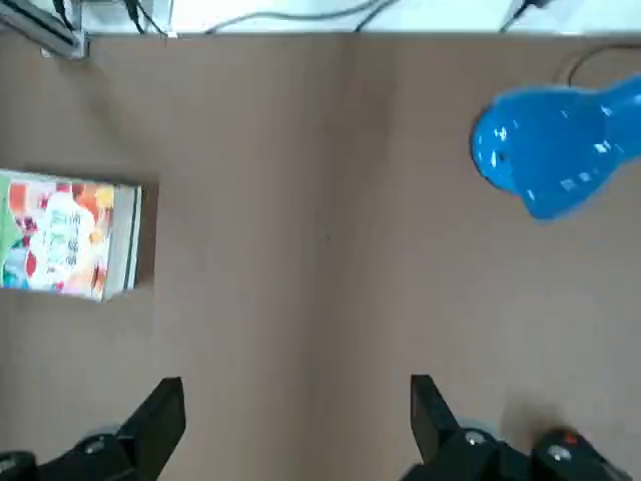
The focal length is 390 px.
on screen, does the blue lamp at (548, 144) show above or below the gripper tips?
above
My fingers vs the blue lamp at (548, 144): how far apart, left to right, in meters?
right: 0.16 m
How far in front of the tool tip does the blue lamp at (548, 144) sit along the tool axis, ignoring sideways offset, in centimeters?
12 cm
